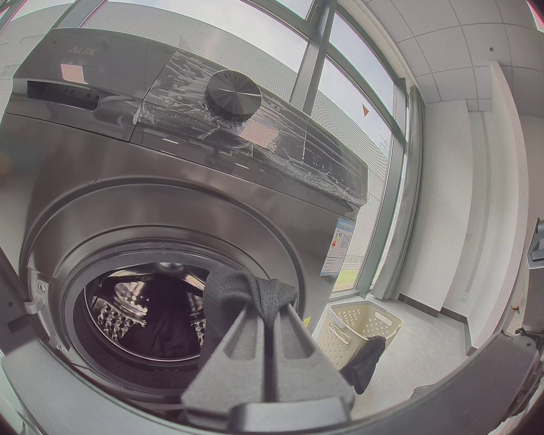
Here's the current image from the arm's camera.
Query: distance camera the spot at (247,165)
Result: 17.3 centimeters
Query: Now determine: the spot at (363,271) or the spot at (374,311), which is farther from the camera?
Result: the spot at (363,271)
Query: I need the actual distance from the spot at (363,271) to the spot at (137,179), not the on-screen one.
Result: 202.3 centimeters
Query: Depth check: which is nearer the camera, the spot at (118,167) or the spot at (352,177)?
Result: the spot at (118,167)
